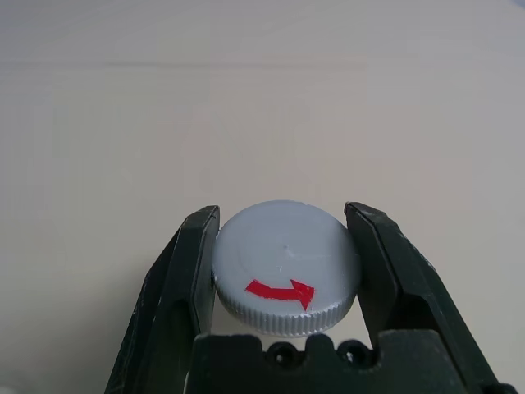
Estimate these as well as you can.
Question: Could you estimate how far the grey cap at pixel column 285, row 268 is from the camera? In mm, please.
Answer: 101 mm.

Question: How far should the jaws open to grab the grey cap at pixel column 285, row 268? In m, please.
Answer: 0.048 m.

